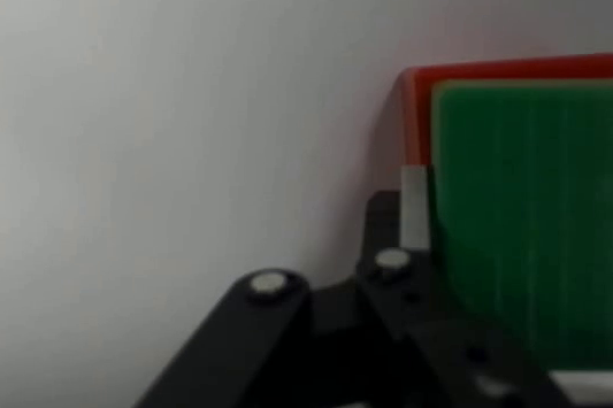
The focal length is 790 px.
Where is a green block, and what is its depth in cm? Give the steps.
Pixel: (576, 162)
Edge pixels: (578, 368), (581, 82)
Size in the image = sqrt((581 - 578)^2 + (368 - 82)^2) = 286 px
True size ≈ 5.1 cm
Distance = focal length * true size / size in the image = 790 * 5.1 / 286 = 14.1 cm
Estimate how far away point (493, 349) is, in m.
0.097
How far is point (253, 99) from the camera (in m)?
0.229
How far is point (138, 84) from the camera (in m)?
0.226
